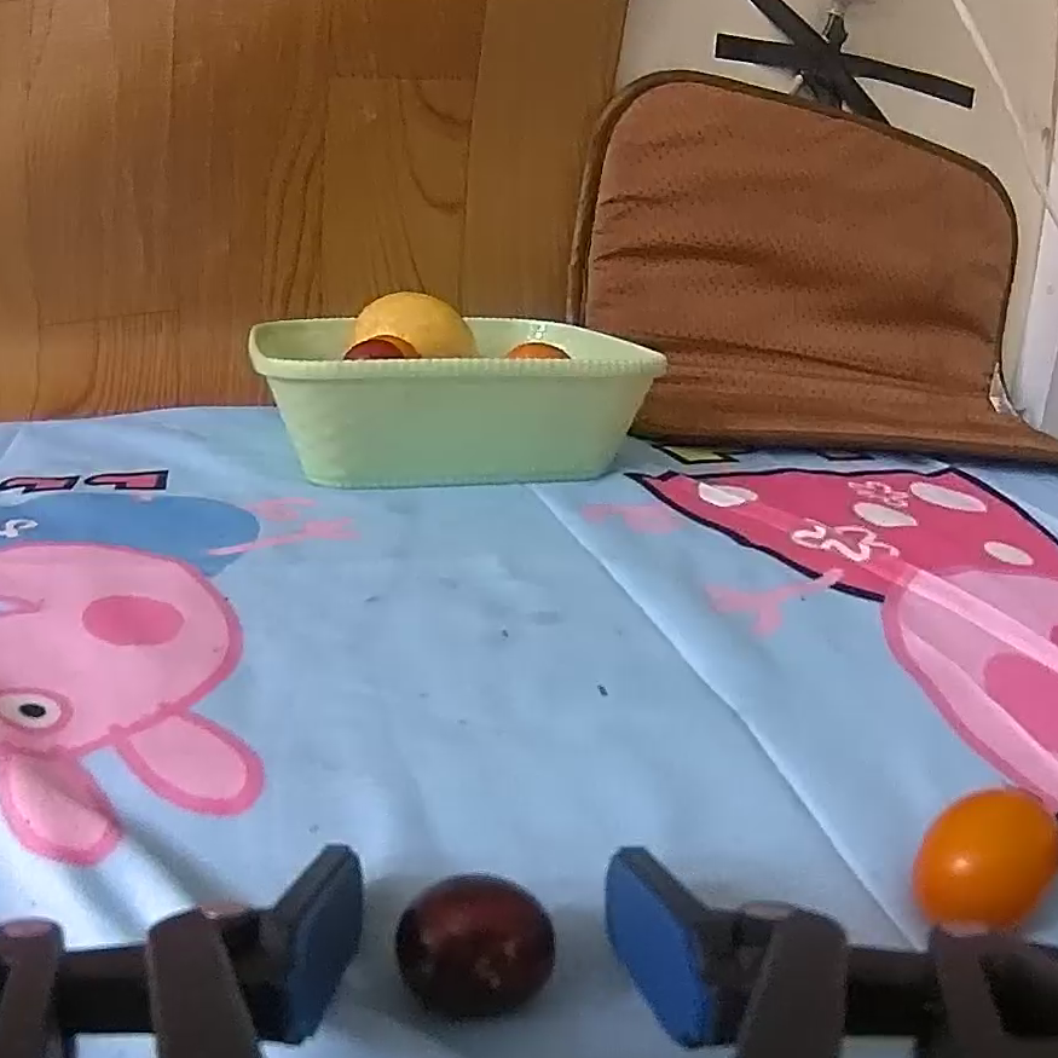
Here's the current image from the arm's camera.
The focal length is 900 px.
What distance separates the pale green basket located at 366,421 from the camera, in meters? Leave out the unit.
0.334
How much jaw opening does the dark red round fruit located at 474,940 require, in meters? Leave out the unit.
0.026
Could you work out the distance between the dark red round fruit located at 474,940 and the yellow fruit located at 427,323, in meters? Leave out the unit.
0.343
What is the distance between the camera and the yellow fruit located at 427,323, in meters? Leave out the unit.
0.410
